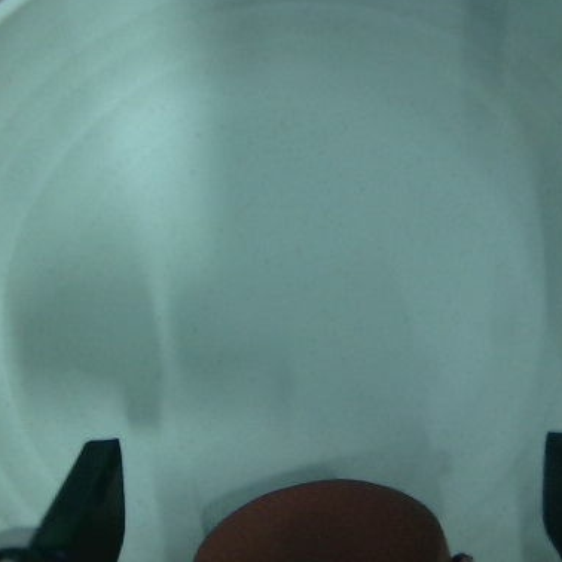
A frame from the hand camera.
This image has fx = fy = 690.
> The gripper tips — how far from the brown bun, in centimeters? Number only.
2.1
